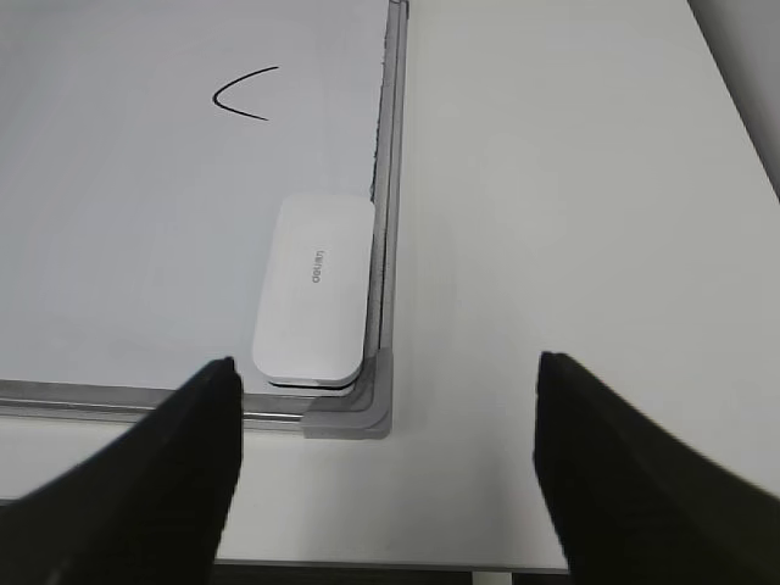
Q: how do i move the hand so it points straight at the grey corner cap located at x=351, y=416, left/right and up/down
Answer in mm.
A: left by 16; down by 128
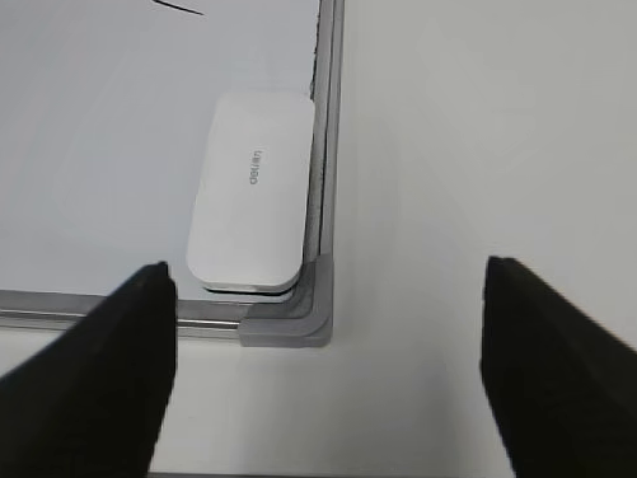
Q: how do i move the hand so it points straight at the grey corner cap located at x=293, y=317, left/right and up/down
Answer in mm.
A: left by 15; down by 126
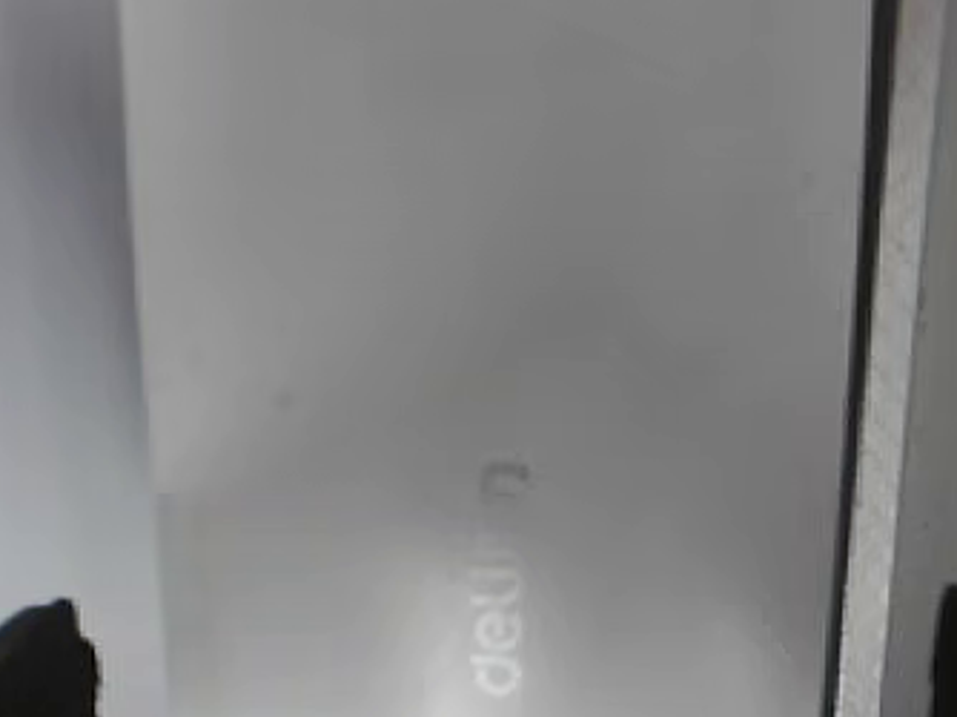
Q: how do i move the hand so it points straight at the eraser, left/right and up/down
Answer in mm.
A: left by 0; up by 27
